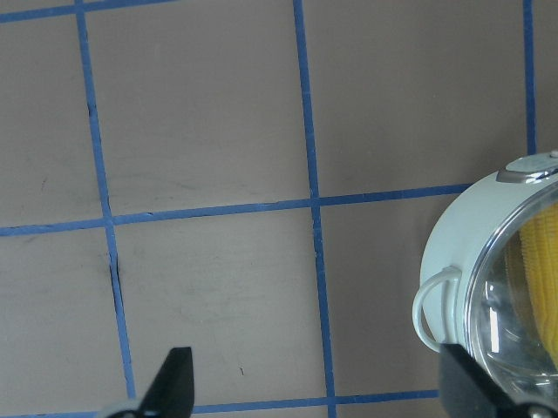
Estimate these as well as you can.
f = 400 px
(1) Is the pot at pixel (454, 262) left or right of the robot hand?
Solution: right
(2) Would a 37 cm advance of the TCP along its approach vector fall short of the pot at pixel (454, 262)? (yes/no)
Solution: no
